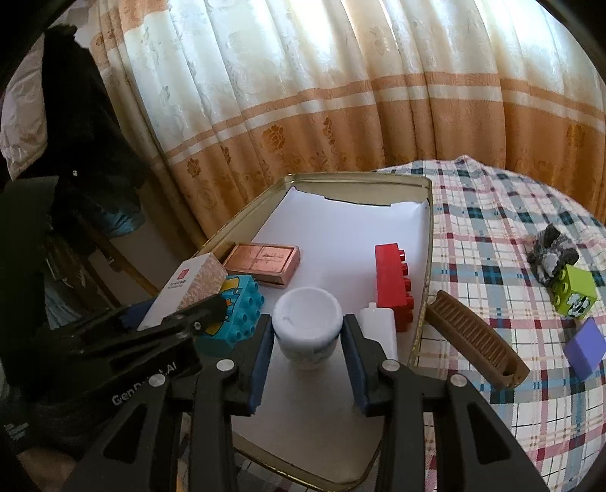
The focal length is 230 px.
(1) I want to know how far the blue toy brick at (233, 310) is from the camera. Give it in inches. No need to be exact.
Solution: 6 in
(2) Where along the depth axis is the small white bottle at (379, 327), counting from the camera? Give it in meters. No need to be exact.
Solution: 0.12 m
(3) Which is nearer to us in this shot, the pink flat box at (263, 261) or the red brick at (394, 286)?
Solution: The red brick
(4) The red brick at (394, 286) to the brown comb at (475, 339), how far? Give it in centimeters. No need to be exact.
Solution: 7 cm
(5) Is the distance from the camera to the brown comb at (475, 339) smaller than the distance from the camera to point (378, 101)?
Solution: Yes
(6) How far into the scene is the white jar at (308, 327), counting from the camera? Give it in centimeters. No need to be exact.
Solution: 10 cm
